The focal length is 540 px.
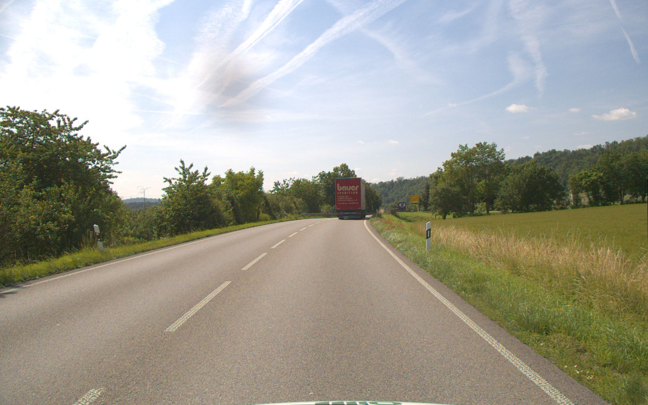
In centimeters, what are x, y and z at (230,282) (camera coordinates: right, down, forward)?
(-188, 150, 1032)

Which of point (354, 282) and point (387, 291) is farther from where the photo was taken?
point (354, 282)

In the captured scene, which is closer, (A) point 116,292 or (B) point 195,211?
(A) point 116,292

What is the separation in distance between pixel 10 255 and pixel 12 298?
576 inches

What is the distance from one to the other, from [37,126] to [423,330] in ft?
105

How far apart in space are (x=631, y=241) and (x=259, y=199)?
40.7 meters

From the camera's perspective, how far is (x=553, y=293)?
9362mm

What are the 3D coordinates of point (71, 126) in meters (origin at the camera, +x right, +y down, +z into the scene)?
(-14.64, -3.93, 30.89)

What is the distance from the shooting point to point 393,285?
1015 cm

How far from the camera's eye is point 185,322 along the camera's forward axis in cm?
685

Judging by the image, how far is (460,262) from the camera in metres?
12.2

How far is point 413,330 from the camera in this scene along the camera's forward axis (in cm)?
661

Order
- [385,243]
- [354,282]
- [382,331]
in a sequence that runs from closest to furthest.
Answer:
1. [382,331]
2. [354,282]
3. [385,243]

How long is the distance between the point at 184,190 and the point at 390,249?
73.5 ft

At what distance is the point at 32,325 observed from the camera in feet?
22.1

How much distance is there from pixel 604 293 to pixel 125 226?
148ft

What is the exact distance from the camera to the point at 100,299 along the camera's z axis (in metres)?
8.51

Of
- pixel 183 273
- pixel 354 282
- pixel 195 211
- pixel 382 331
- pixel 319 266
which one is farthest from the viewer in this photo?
pixel 195 211

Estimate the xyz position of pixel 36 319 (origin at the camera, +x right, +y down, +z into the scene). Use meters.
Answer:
(-3.86, 1.51, 7.17)

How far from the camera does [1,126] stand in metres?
32.5

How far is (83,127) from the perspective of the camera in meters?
31.2

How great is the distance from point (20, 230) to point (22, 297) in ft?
62.3
